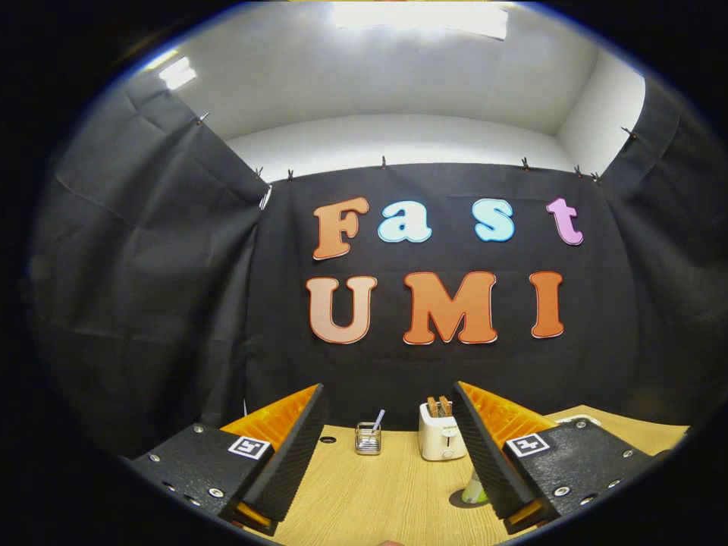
(1) Let me know the depth of the white toaster.
Solution: 42.9 cm.
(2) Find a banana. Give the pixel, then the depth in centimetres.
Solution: Can't see any banana.
(3) Give the depth of the spot at column 481, row 386 relative to the camera.
Solution: 68.7 cm.
